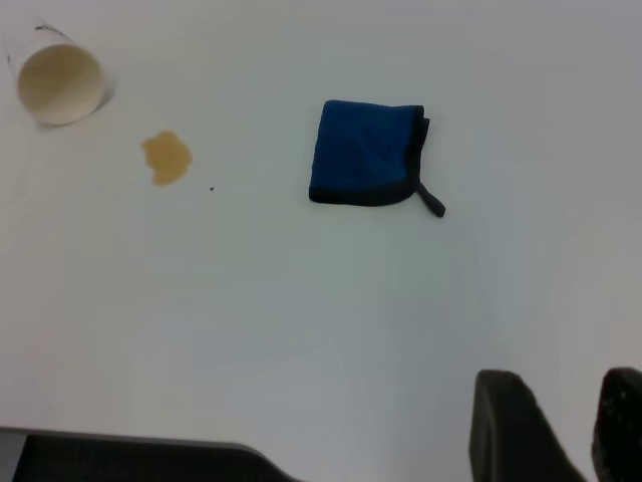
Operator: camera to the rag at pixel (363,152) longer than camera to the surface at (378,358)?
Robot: Yep.
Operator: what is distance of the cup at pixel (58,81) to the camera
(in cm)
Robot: It's roughly 62.9 centimeters from the lens.
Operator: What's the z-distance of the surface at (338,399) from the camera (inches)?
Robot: The camera is 18.8 inches from the surface at (338,399).
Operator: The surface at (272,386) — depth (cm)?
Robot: Its depth is about 48.6 centimeters.
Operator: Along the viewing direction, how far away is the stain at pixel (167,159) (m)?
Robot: 0.616 meters from the camera.
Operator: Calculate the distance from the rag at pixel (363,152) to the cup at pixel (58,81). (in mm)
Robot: About 320 millimeters apart.
